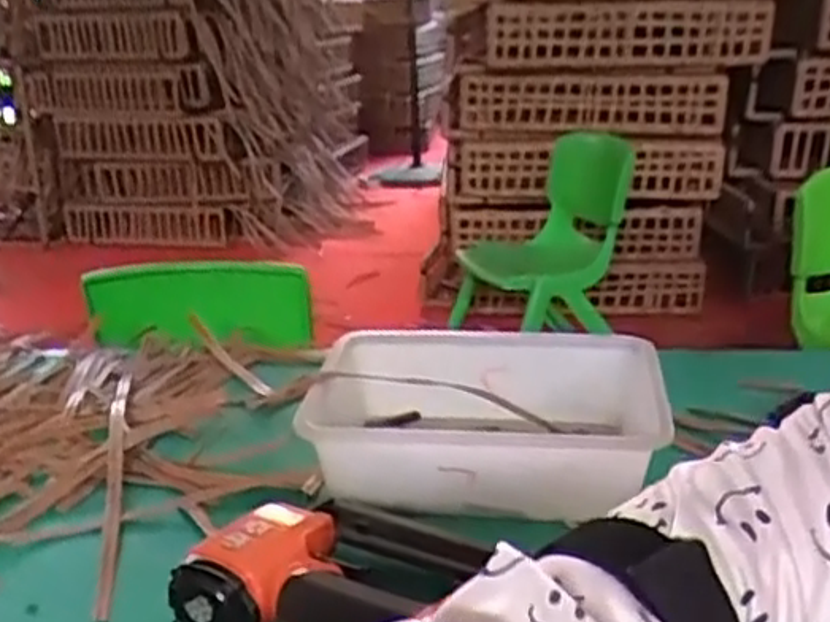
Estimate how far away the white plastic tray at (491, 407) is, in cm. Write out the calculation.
Edge pixels: (292, 420), (673, 430)
Physical size ≈ 31.5 cm
Apparent size = sqrt((673 - 292)^2 + (430 - 420)^2) = 381 px
Focal length ≈ 960 px
Distance = focal length * physical size / apparent size = 960 * 31.5 / 381 = 79.4 cm
